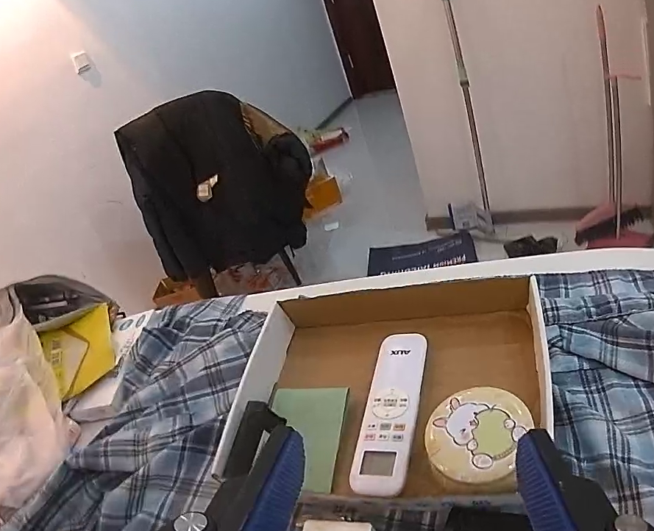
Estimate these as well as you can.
<question>What's the length of the vector from the white remote at (390, 418) to the round yellow tin at (478, 436) (cm)? Just the number.</question>
<answer>8.4</answer>
<question>Tell me how far into the scene the open cardboard box at (408, 289) sits, measured from the camera. Measure in cm. Just the number.</question>
<answer>38.4</answer>
<question>If you measured from the camera, would the round yellow tin at (478, 436) or the white remote at (390, 418) be closer?</question>
<answer>round yellow tin</answer>
<question>Pick the nearer of the black jacket at (217, 182) and the surface at (291, 51).</question>
<answer>black jacket at (217, 182)</answer>
<question>the depth at the surface at (335, 366) (cm)? Just the number.</question>
<answer>39.4</answer>
<question>If you measured from the camera, how much farther would the surface at (530, 95) be than the surface at (597, 51) (cm)? Just the number.</question>
<answer>20.0</answer>
<question>Quick check: how far is the yellow packet at (77, 351) from the open cardboard box at (408, 289) (cm)? Just the number.</question>
<answer>45.4</answer>
